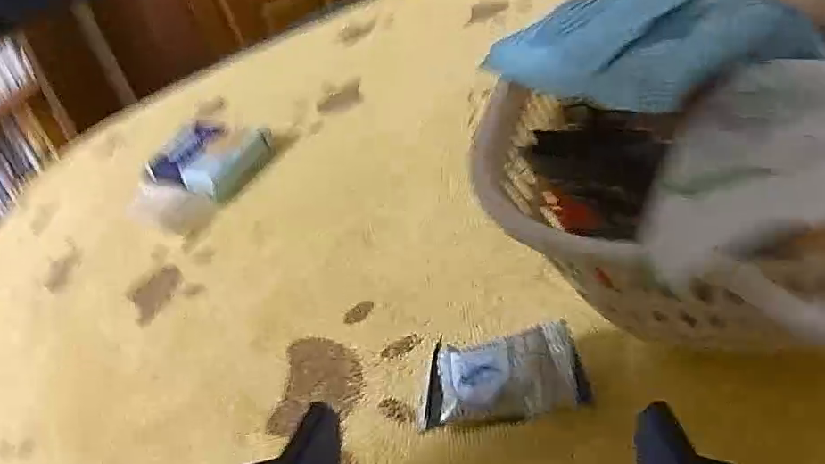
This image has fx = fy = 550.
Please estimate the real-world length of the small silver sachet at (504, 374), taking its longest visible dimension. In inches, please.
The object referred to as the small silver sachet at (504, 374) is roughly 2.0 inches long.
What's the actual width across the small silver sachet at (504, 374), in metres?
The small silver sachet at (504, 374) is roughly 0.026 metres across.
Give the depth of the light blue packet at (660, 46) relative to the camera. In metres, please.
The light blue packet at (660, 46) has a depth from the camera of 0.130 metres.
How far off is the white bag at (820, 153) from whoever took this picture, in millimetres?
The distance from the camera to the white bag at (820, 153) is 94 millimetres.
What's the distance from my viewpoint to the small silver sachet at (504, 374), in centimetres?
The small silver sachet at (504, 374) sits 15.9 centimetres from the camera.
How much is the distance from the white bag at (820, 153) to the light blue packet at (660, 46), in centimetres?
The straight-line distance between the white bag at (820, 153) and the light blue packet at (660, 46) is 5.5 centimetres.
